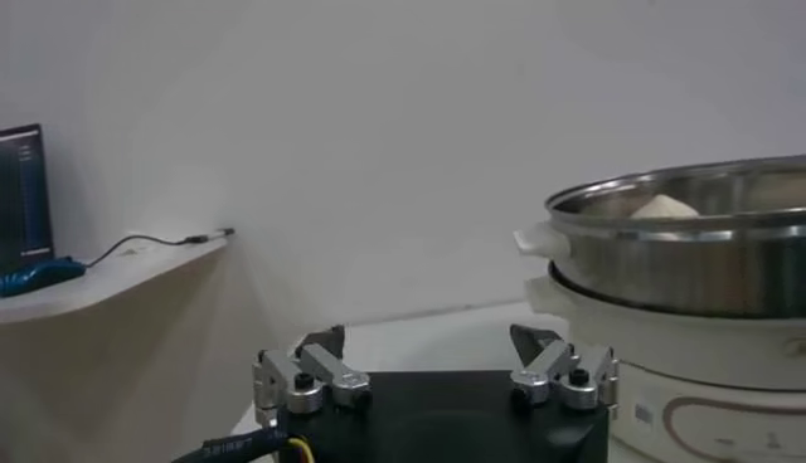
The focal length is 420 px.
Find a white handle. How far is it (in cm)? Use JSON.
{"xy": [542, 242], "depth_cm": 38.9}
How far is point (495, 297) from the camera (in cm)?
76.4
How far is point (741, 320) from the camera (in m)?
0.27
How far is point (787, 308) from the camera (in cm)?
26.4
